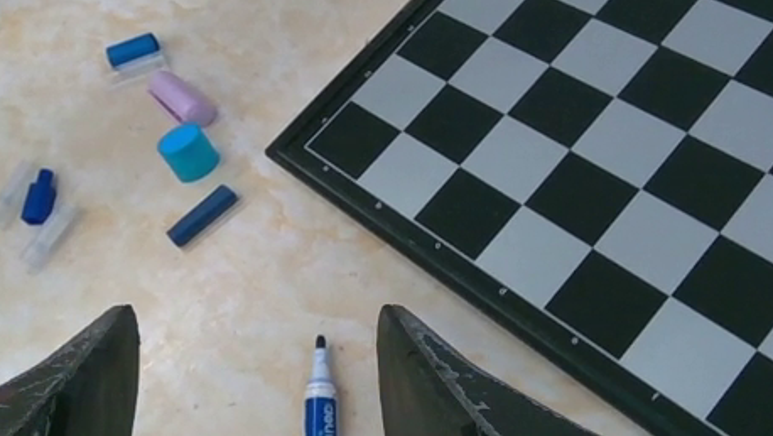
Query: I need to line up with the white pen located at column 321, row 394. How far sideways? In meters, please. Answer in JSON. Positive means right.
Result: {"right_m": 0.023}
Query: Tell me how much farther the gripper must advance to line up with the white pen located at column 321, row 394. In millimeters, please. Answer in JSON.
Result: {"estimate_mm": 70}
